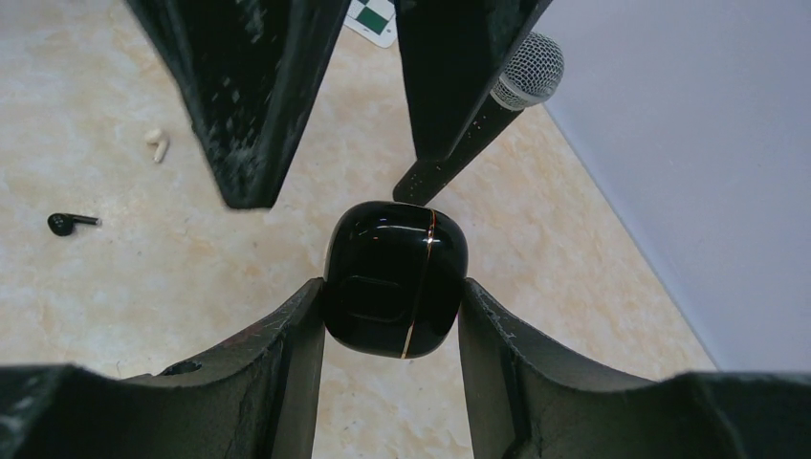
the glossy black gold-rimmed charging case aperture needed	42 mm
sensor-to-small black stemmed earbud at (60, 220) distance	317 mm
